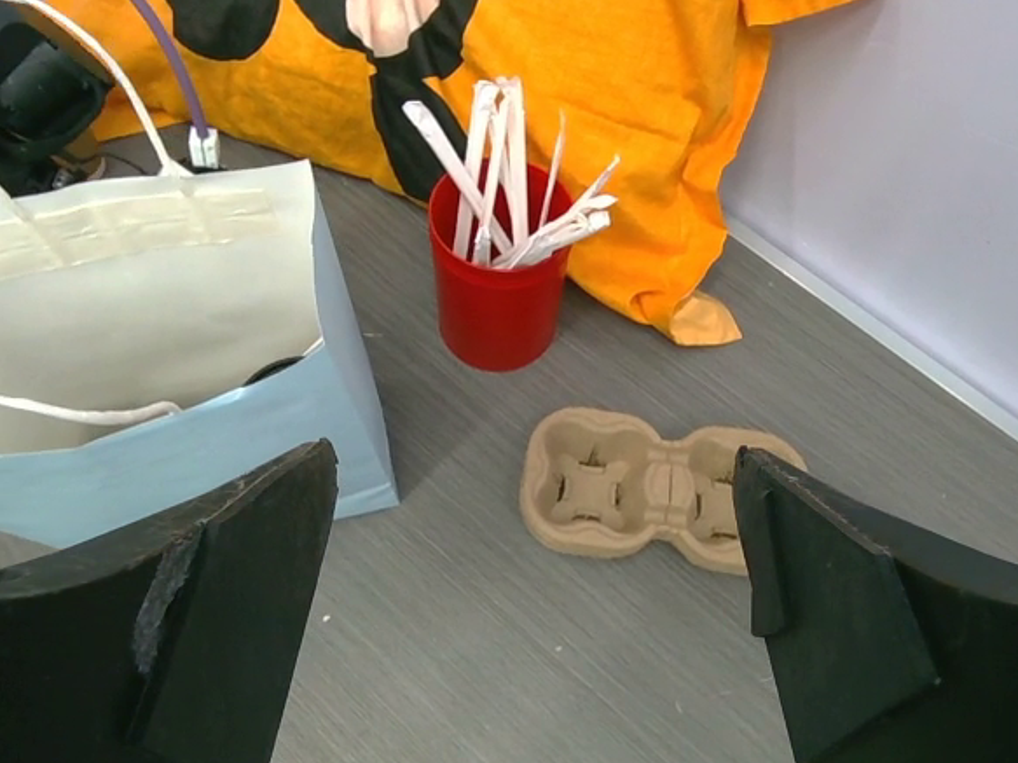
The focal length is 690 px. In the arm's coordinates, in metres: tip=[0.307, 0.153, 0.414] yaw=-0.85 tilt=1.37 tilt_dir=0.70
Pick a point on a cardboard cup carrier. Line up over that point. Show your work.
Cardboard cup carrier: pixel (655, 488)
Where the gripper would land: (490, 661)
Gap right in the picture ≈ 0.114 m
Gap up in the picture ≈ 0.112 m
Picture right, in the arm's axes = (cos(yaw), sin(yaw)) = (cos(-0.85), sin(-0.85)) = (0.660, -0.751)
Picture up, in the arm's axes = (-sin(yaw), cos(yaw)) = (0.751, 0.660)
Move = gap right · picture right + gap up · picture up = 0.114 · (0.660, -0.751) + 0.112 · (0.751, 0.660) = (0.159, -0.012) m
Goal = tip + move = (0.307, 0.153) + (0.159, -0.012) = (0.466, 0.141) m
Distance to move = √(0.159² + (-0.012)²) = 0.159 m
Lined up before moving (within 0.02 m)? 0.159 ≥ 0.02, so no
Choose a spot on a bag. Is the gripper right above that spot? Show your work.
Bag: pixel (194, 311)
Where the gripper would land: (490, 661)
Gap right in the picture ≈ -0.202 m
Gap up in the picture ≈ 0.192 m
Picture right, in the arm's axes = (cos(yaw), sin(yaw)) = (cos(-0.85), sin(-0.85)) = (0.660, -0.751)
Picture up, in the arm's axes = (-sin(yaw), cos(yaw)) = (0.751, 0.660)
Move = gap right · picture right + gap up · picture up = -0.202 · (0.660, -0.751) + 0.192 · (0.751, 0.660) = (0.011, 0.278) m
Goal = tip + move = (0.307, 0.153) + (0.011, 0.278) = (0.318, 0.431) m
Distance to move = √(0.011² + 0.278²) = 0.278 m
Lined up (within 0.02 m)? 0.278 ≥ 0.02, so no
